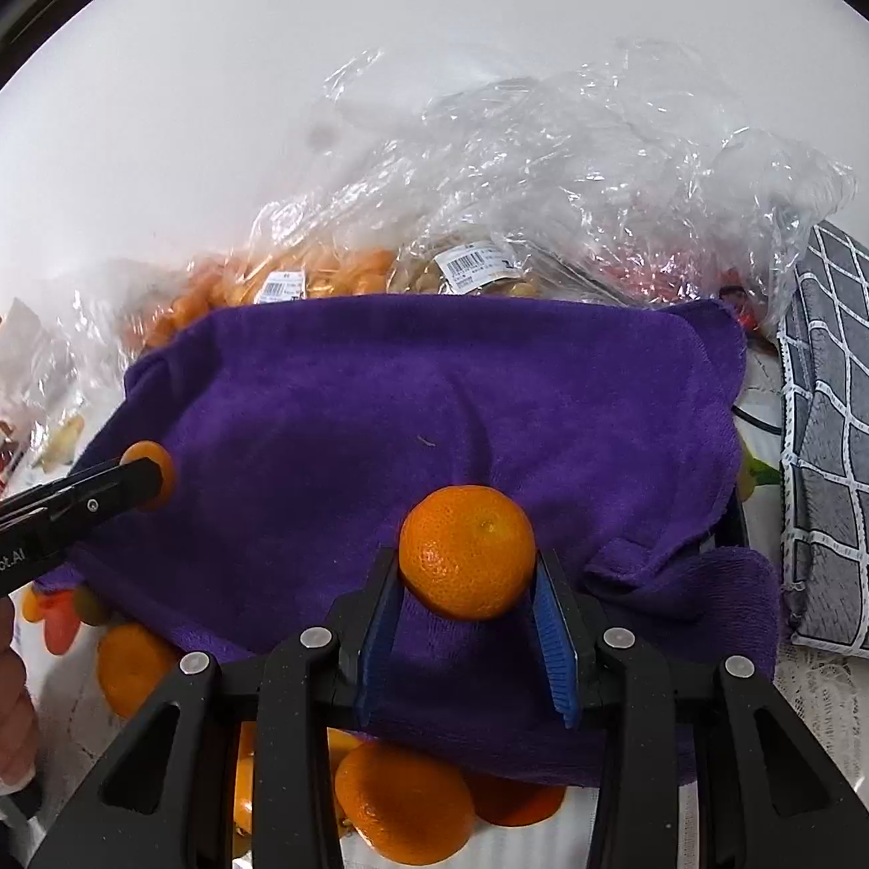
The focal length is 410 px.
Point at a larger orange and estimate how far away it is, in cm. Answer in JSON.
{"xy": [468, 550], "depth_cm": 10.5}
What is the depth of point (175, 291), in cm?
30.0
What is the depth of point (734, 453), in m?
0.13
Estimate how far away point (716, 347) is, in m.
0.19
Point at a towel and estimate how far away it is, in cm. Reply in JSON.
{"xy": [305, 424], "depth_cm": 21.0}
